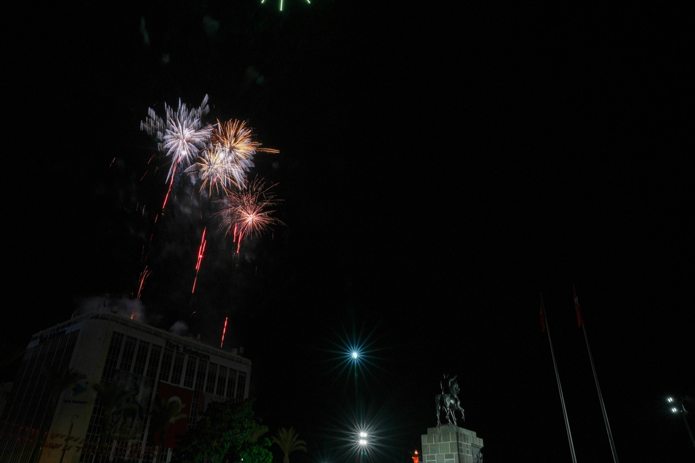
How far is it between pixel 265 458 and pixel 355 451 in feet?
91.0

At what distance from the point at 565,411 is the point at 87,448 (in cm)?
5635

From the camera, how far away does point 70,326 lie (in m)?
63.8

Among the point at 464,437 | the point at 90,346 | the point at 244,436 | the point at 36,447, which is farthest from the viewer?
the point at 90,346

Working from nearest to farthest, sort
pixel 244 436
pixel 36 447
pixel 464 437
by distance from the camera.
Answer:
pixel 464 437
pixel 244 436
pixel 36 447

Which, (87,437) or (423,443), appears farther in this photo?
(87,437)

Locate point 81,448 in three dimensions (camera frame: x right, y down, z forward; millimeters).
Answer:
(-32076, 26269, 55125)

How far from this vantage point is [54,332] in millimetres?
66438

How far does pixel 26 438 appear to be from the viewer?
51062mm

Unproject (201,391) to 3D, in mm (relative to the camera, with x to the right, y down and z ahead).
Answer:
(-23160, 25462, 72562)

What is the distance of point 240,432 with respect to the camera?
99.5 feet

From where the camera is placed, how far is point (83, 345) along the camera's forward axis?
59.8m

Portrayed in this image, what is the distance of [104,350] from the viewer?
60719 millimetres

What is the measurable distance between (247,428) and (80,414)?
38126 mm

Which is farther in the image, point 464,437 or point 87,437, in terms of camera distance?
point 87,437

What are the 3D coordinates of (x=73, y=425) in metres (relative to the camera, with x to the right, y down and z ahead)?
(-33.61, 23.82, 55.94)

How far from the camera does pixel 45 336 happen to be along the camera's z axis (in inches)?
2675

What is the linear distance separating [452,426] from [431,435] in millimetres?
1234

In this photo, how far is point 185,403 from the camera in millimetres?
69250

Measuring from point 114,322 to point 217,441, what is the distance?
42.2 meters

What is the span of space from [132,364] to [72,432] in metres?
10.6

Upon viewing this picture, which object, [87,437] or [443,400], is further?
[87,437]

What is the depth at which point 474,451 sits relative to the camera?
74.1 ft
